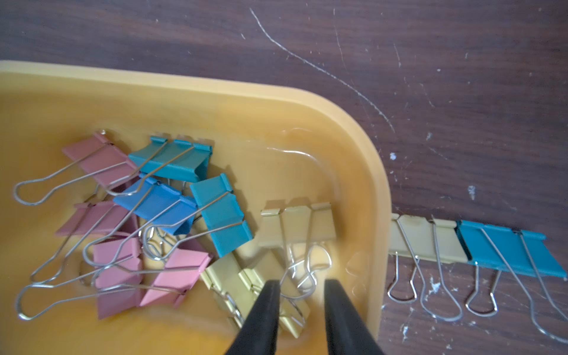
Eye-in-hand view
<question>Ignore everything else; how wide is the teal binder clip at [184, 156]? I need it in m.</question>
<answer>0.029</answer>
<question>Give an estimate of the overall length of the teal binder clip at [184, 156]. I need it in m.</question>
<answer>0.058</answer>
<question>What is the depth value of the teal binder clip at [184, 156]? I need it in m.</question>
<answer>0.152</answer>
